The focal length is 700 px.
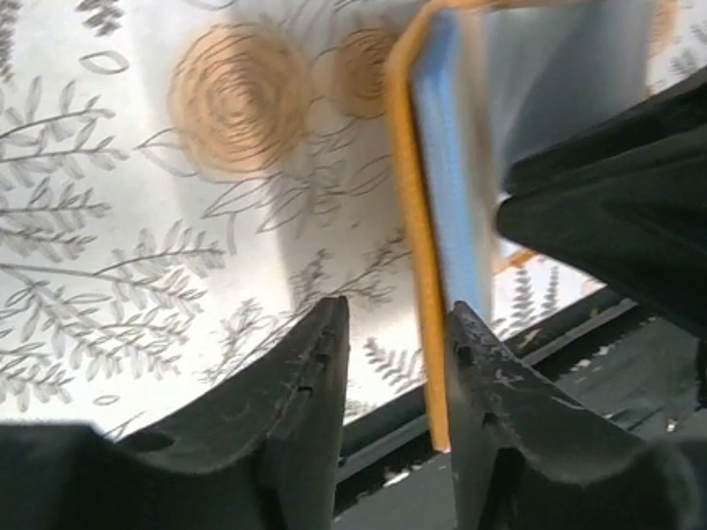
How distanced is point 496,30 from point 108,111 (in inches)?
4.54

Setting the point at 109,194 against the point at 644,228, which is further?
the point at 644,228

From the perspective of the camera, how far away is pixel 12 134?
0.15 m

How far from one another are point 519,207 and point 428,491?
0.419 ft

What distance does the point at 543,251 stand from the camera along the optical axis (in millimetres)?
215

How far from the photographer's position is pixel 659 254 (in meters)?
0.20

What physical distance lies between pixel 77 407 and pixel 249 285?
0.172 feet

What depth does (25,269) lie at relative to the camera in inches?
6.35

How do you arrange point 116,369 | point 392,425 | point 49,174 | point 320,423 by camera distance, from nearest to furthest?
point 320,423, point 49,174, point 116,369, point 392,425

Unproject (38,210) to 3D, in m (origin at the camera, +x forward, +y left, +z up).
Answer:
(0.159, 0.069, 0.012)

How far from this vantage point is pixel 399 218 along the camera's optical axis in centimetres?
22.3

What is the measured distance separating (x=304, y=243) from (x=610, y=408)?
8.63 inches

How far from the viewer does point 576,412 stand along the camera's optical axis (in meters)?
0.09

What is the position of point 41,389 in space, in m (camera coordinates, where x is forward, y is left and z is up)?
(0.173, 0.074, -0.029)

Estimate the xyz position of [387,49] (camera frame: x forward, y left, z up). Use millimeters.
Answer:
(200, -10, 63)

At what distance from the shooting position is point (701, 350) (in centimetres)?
38.7

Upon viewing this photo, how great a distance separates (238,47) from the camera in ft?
0.57

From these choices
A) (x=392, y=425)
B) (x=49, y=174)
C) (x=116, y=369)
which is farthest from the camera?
(x=392, y=425)

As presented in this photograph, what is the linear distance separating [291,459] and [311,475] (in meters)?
0.02

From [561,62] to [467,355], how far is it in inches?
5.71

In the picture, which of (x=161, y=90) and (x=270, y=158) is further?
(x=270, y=158)

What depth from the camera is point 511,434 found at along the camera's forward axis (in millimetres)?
76

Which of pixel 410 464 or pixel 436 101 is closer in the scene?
pixel 436 101
